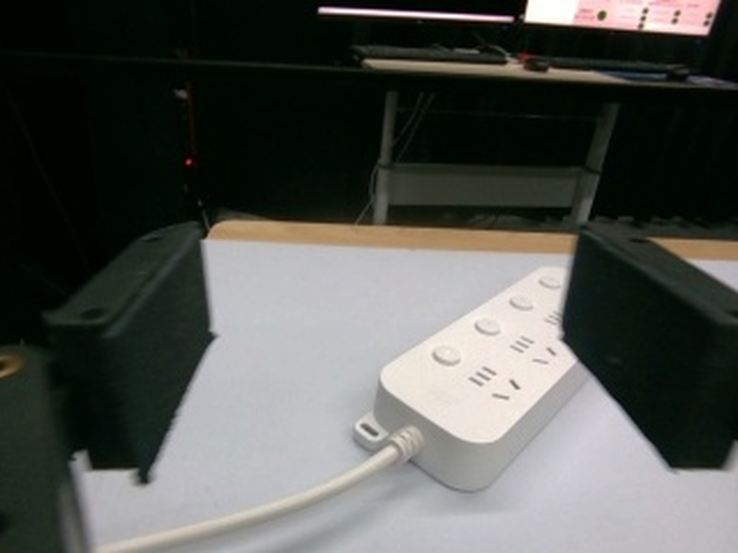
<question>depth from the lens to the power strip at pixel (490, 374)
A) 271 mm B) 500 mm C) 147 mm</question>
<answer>A</answer>
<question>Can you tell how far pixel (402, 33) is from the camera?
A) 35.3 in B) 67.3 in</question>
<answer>B</answer>
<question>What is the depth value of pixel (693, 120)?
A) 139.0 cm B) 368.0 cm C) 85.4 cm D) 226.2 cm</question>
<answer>D</answer>
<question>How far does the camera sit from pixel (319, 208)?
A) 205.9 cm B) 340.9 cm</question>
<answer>A</answer>
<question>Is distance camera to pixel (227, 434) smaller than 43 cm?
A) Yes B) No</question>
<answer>A</answer>
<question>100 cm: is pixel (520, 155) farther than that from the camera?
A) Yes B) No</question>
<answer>A</answer>
